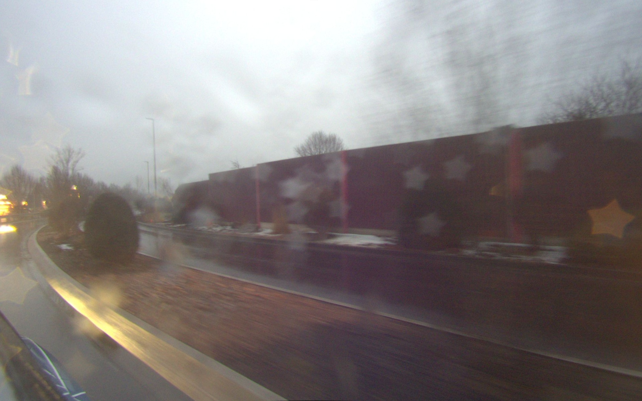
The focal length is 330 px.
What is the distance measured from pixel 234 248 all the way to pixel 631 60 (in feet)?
62.2

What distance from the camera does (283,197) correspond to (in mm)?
15944

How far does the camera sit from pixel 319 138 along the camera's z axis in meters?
59.9

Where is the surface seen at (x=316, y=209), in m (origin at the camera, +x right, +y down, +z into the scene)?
(0.01, 0.35, 11.97)

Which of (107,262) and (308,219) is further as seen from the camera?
(308,219)

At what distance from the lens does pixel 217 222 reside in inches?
841

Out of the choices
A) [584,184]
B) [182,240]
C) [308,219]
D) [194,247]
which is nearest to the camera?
[584,184]

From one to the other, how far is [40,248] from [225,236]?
21.2 feet

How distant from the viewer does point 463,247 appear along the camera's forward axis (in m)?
8.70

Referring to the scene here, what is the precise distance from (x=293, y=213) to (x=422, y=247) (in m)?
5.38

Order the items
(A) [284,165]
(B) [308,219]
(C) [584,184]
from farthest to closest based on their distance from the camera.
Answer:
(A) [284,165] → (B) [308,219] → (C) [584,184]

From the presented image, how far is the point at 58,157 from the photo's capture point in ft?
44.6

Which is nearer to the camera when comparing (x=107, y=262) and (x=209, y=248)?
(x=107, y=262)

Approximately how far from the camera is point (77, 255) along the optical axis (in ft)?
30.7

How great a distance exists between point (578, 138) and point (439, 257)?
7164mm

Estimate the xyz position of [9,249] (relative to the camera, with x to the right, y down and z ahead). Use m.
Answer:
(-40.02, 6.30, 43.51)

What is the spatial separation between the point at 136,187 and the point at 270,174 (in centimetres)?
4399

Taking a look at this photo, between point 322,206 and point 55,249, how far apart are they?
884 centimetres

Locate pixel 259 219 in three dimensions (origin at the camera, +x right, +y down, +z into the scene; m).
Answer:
(-2.99, 1.03, 17.56)

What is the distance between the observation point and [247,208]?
1830 cm

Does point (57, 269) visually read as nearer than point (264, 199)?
Yes

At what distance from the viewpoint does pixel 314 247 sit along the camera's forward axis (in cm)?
1100

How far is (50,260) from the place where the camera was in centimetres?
868
